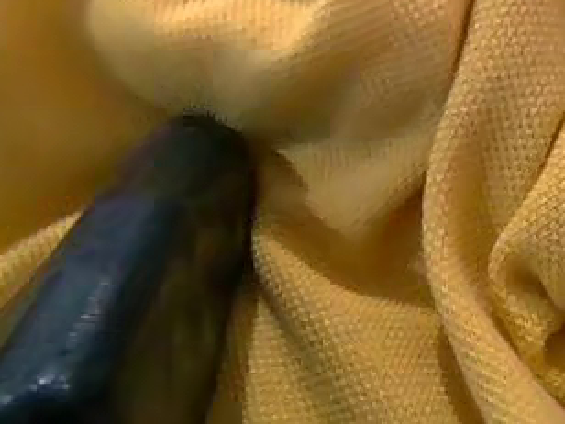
Along the viewing direction, how far away is the spot at (290,419)?
It's about 0.080 m away.
What is the direct line distance between the spot at (459,357) and the spot at (290,419)?
The distance is about 0.019 m.
What's the distance between the spot at (189,44) and the spot at (180,265)?
Around 0.026 m, point to point.
depth of the spot at (459,357)
The camera is 0.076 m from the spot at (459,357).
Please compute the straight-line distance between the spot at (189,144) and the spot at (521,114).
Just about 0.037 m.
depth from camera for the spot at (288,278)
The camera is 0.086 m from the spot at (288,278).
What's the distance from my viewpoint to the spot at (521,114)?
The depth is 0.076 m.
